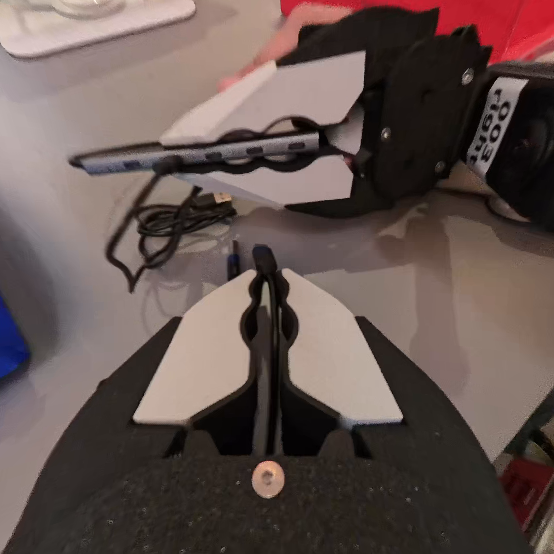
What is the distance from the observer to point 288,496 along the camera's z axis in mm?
44

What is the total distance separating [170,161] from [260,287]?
0.257ft

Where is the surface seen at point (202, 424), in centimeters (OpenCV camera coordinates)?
(-1.8, 3.6, 6.2)

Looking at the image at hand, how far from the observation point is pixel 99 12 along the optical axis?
337 mm

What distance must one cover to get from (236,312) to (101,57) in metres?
0.372

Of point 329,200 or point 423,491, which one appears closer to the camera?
point 423,491

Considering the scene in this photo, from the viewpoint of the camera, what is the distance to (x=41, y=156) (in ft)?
0.773

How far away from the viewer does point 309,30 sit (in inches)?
5.32

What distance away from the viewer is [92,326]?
17.0 cm

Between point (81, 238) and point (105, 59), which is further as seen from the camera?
point (105, 59)

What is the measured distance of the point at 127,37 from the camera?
0.328 m

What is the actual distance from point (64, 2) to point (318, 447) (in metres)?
0.534

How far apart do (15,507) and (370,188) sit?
255mm

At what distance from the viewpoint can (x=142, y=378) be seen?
0.070m

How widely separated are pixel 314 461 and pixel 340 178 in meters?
0.144

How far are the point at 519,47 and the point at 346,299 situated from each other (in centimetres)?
27.4

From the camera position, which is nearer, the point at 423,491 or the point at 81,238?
the point at 423,491

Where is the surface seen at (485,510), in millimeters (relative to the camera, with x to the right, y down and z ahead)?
(38, 43, 46)

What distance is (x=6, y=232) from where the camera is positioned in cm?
19.9

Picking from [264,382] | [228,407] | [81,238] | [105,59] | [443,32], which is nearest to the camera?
[228,407]

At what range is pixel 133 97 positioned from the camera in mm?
278

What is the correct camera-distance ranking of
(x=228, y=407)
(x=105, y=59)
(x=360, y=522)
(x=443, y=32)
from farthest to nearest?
(x=105, y=59), (x=443, y=32), (x=228, y=407), (x=360, y=522)

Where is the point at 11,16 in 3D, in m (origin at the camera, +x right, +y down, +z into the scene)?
(-0.307, -0.299, 0.326)
